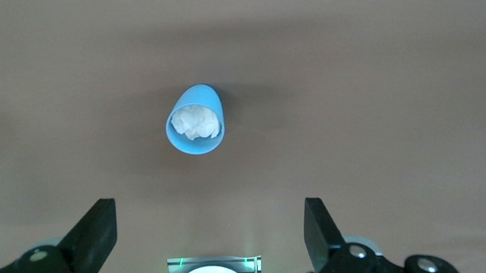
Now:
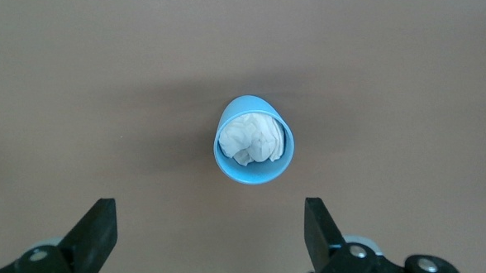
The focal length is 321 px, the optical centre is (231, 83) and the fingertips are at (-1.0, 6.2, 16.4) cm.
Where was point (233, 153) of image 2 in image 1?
[184, 130]
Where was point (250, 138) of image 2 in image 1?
[197, 120]
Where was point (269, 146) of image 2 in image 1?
[210, 127]
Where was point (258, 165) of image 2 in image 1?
[203, 139]
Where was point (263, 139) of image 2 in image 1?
[206, 121]
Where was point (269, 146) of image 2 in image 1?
[211, 126]
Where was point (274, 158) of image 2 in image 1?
[214, 136]
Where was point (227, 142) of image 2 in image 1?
[179, 123]
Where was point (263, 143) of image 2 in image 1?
[206, 124]
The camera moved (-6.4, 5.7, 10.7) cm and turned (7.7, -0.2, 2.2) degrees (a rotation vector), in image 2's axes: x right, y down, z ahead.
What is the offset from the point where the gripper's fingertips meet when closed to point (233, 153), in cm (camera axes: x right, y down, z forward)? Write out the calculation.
In image 1: (184, 130)
Lens distortion: small
Corrected for the turn = (184, 130) rotated by (-7.7, 0.2, -2.2) degrees = (186, 177)
Shift in x = 186 - 233 = -47 px
Pixels from centre = 186 - 231 = -45 px
Depth = (focal length · move right - pixels from centre · move ahead) / shift = (321 · (-6.4) - (-45) · 10.7) / (-47) = (-2054.4 - (-481.5)) / (-47) = -1572.9 / (-47) = 33.5 cm
Right of the camera = (x - centre x) · depth / focal length = (233 - 231) · 33.5 / 321 = 0.2 cm
Down from the camera = (y - centre y) · depth / focal length = (153 - 83) · 33.5 / 321 = 7.3 cm
Offset = (right, down, depth) - fingertips = (0.2, 7.3, 33.5) - (-1.0, 6.2, 16.4) = (1.2, 1.1, 17.1) cm
Between the fingers? no
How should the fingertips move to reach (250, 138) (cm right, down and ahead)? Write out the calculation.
In image 1: (197, 120)
Lens distortion: small
Corrected for the turn = (197, 120) rotated by (-7.7, 0.2, -2.2) degrees = (200, 166)
Shift in x = 200 - 250 = -50 px
Pixels from centre = 200 - 231 = -31 px
Depth = (focal length · move right - pixels from centre · move ahead) / shift = (321 · (-6.4) - (-31) · 10.7) / (-50) = (-2054.4 - (-331.7)) / (-50) = -1722.7 / (-50) = 34.5 cm
Right of the camera = (x - centre x) · depth / focal length = (250 - 231) · 34.5 / 321 = 2.0 cm
Down from the camera = (y - centre y) · depth / focal length = (138 - 83) · 34.5 / 321 = 5.9 cm
Offset = (right, down, depth) - fingertips = (2.0, 5.9, 34.5) - (-1.0, 6.2, 16.4) = (3.0, -0.3, 18.1) cm
Between the fingers? no
